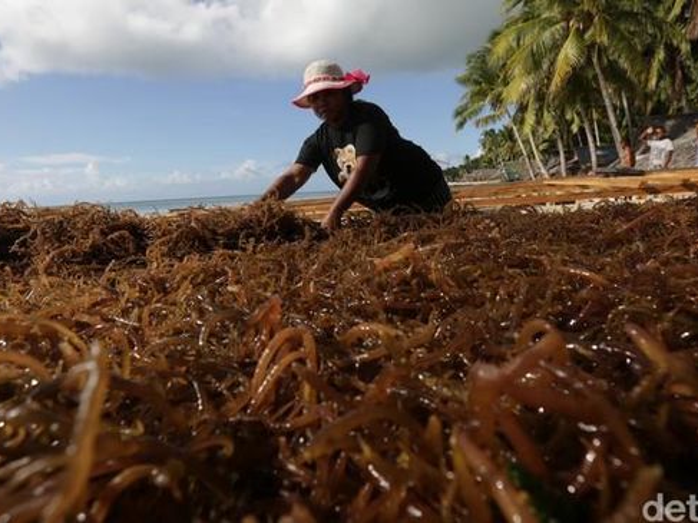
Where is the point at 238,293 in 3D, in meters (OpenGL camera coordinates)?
(-0.25, -0.07, -1.34)

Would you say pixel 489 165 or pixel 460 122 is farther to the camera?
pixel 489 165

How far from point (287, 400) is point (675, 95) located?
28.3 meters

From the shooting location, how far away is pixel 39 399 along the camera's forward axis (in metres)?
0.64

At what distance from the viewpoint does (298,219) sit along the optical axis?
261 centimetres

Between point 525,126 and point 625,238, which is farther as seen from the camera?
point 525,126

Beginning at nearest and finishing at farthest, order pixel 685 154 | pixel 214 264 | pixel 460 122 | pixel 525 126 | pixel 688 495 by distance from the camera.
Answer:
pixel 688 495
pixel 214 264
pixel 685 154
pixel 525 126
pixel 460 122

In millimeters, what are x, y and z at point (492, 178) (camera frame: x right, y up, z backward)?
(11199, 6501, -46557)

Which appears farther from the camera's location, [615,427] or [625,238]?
[625,238]

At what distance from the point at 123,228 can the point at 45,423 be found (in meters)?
1.96

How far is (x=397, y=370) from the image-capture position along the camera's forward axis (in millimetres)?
760

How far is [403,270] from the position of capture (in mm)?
1349

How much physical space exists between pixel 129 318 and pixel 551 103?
874 inches

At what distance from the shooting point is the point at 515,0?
873 inches

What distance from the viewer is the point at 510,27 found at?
2024 cm

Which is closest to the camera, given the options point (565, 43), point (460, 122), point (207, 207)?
point (207, 207)

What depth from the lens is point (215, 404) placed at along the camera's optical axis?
0.81m

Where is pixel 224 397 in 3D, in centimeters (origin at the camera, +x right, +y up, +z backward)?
(-18, -19, -83)

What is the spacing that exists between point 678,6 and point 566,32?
5111 mm

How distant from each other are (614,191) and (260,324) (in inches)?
139

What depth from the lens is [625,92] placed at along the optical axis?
21.1 metres

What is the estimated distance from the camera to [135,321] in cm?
119

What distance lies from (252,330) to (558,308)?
0.53 m
